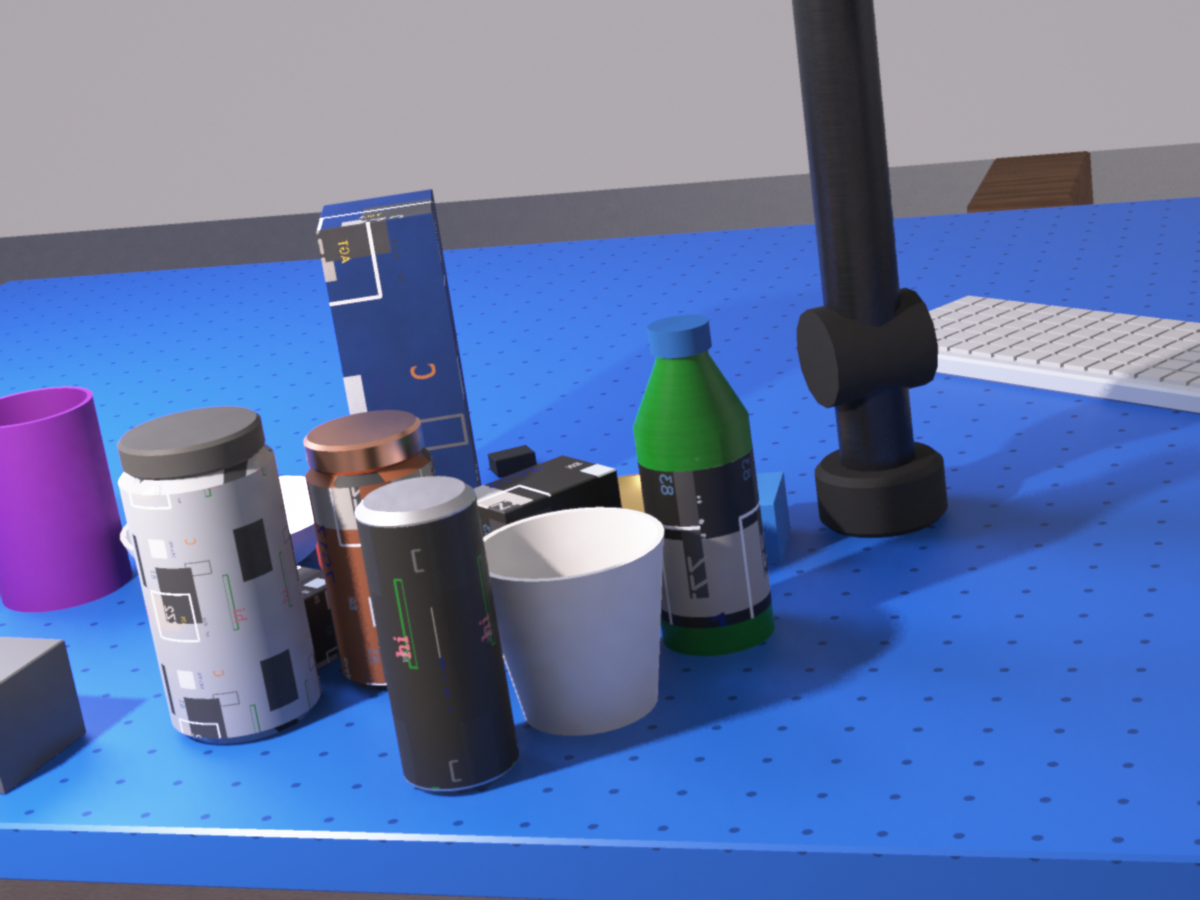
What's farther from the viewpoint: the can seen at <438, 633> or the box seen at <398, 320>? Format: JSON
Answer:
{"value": "box"}
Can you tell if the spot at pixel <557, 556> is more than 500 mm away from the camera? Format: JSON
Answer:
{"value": true}
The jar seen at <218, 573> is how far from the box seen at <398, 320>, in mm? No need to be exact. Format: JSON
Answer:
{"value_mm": 265}
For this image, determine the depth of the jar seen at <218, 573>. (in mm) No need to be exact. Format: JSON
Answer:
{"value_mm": 969}
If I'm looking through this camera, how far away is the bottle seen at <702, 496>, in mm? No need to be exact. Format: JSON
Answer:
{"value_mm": 995}
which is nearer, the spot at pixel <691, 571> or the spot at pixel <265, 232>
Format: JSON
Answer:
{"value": "spot at pixel <691, 571>"}
